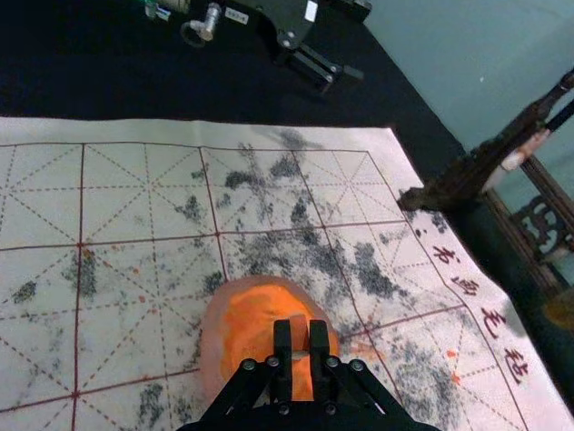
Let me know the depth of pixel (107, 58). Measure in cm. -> It's 38.1 centimeters away.
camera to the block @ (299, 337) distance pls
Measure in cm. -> It's 15.4 centimeters away.
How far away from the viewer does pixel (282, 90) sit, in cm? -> The camera is 44.4 centimeters from pixel (282, 90).
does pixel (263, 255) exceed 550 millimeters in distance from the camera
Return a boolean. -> false
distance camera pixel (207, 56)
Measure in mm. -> It's about 440 millimeters away.
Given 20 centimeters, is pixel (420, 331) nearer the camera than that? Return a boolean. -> false
